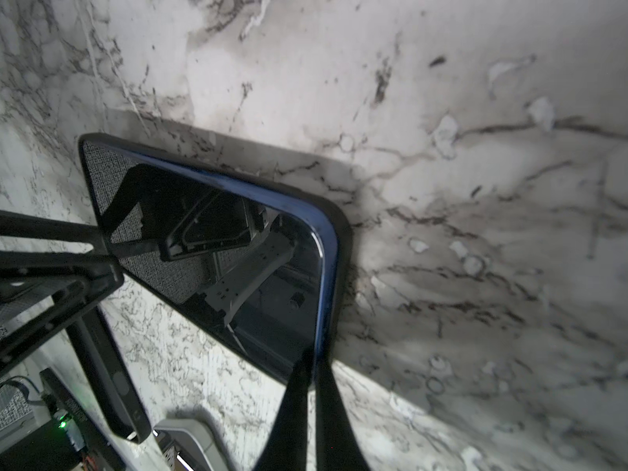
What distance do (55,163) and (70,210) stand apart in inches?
1.32

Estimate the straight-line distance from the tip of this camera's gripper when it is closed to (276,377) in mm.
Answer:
23

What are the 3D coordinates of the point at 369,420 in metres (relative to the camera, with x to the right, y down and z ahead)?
(0.021, 0.067, 0.103)

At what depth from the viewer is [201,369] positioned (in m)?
0.160

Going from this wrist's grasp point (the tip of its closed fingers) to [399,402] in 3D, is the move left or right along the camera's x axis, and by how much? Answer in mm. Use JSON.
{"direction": "right", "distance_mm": 31}

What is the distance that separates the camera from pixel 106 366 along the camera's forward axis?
0.704 feet

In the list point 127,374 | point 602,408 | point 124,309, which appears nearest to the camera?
point 602,408

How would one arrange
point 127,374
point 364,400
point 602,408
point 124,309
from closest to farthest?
point 602,408 < point 364,400 < point 124,309 < point 127,374

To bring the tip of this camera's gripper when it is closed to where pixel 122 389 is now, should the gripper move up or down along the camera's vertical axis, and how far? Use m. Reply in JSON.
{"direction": "down", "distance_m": 0.070}

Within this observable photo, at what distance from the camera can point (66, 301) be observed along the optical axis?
0.118m

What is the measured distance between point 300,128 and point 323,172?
1.6 cm

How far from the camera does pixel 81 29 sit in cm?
13.4

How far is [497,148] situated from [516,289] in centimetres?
3.3

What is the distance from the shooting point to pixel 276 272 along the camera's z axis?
0.099 m

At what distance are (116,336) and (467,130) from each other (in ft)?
0.889

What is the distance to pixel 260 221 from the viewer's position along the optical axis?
9.7cm

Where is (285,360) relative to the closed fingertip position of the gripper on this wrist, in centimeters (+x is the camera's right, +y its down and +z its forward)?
(-1.1, -0.1, 1.1)

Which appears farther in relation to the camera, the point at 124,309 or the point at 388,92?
the point at 124,309

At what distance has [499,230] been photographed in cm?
6.5

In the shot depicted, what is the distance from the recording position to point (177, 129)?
0.116 m

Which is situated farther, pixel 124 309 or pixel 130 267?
pixel 124 309

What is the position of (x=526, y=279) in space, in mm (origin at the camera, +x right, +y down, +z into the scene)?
(53, 10, 65)

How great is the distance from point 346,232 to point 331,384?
43 millimetres

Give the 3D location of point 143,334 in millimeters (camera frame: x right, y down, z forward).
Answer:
(-120, 65, 188)

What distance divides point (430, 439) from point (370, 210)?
7.6 centimetres

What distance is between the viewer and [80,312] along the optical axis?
12.2cm

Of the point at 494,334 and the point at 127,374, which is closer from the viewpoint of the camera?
the point at 494,334
